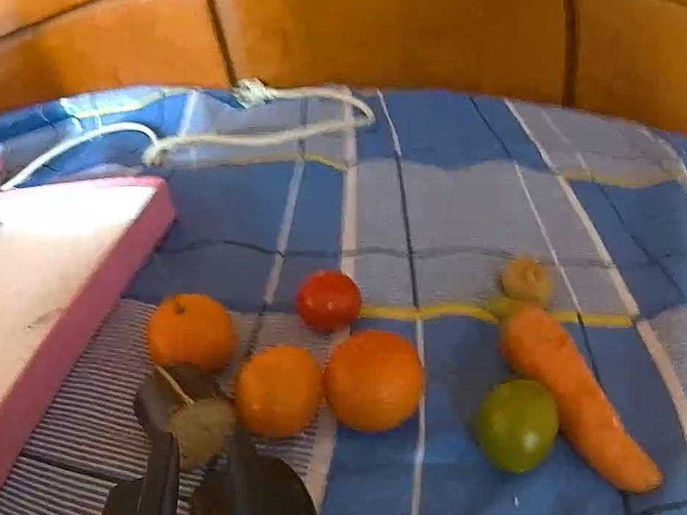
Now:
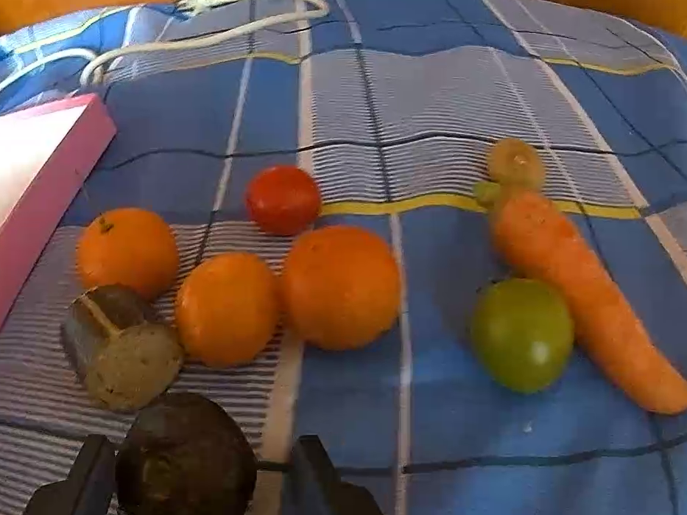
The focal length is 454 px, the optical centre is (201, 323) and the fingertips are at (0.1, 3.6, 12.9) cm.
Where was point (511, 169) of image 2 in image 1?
[522, 284]
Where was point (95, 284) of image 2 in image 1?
[166, 358]
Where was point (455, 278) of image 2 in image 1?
[467, 377]
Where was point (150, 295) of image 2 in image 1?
[210, 372]
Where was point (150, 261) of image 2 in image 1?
[214, 344]
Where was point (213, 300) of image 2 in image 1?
[269, 385]
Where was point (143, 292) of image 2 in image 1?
[206, 369]
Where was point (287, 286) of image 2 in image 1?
[331, 378]
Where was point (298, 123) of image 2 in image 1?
[342, 228]
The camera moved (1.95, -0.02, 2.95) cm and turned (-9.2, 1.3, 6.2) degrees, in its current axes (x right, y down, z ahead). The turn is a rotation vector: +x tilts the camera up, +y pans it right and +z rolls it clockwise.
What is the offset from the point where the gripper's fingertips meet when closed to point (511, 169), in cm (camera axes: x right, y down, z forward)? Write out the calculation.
In image 1: (522, 284)
Lens distortion: too large to triangulate
Depth by eye: about 14.9 cm
Right of the camera: about 13.0 cm
Down from the camera: about -6.5 cm
Offset = (right, down, depth) - fingertips = (13.0, -6.5, 14.9) - (0.1, 3.6, 12.9) = (12.9, -10.1, 2.0) cm
Between the fingers? no
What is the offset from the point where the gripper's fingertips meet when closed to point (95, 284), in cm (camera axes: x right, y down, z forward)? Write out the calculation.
In image 1: (166, 358)
Lens distortion: small
Corrected for the turn = (166, 358) rotated by (9.2, -1.3, -6.2) degrees = (156, 289)
Disparity in x = 156 - 95 = 61 px
Pixels from centre = 156 - 201 = -45 px
Depth = (focal length * move right - pixels from centre * move ahead) / disparity = (454 * 1.95 - (-45) * 2.95) / 61 = (885.3 - (-132.75)) / 61 = 1018.05 / 61 = 16.7 cm
Right of the camera = (x - centre x) * depth / focal length = (95 - 201) * 16.7 / 454 = -3.9 cm
Down from the camera = (y - centre y) * depth / focal length = (284 - 323) * 16.7 / 454 = -1.4 cm
Offset = (right, down, depth) - fingertips = (-3.9, -1.4, 16.7) - (0.1, 3.6, 12.9) = (-4.0, -5.0, 3.8) cm
Between the fingers? no
